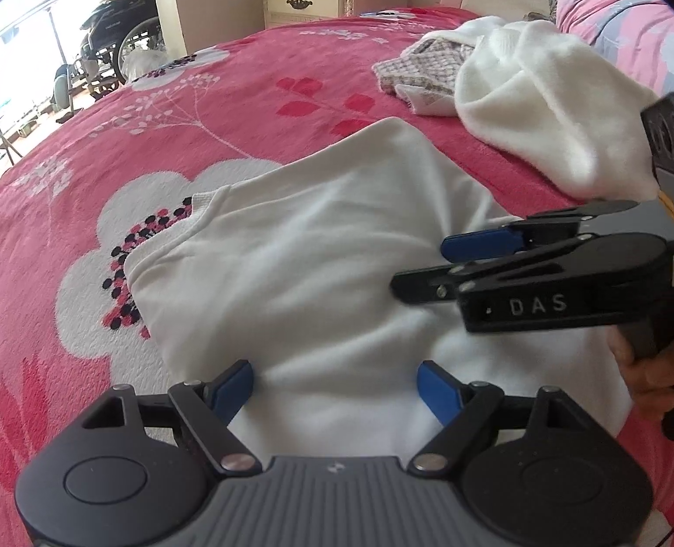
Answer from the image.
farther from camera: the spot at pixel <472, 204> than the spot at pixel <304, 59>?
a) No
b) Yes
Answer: a
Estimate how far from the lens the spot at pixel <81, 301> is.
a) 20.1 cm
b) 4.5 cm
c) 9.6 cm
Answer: a
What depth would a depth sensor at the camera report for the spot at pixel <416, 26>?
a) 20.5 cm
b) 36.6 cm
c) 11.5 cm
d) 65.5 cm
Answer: d
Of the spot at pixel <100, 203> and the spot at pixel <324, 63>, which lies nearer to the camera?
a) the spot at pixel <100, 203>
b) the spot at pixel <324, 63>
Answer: a
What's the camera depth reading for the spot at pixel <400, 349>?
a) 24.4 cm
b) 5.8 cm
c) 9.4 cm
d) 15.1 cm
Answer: d
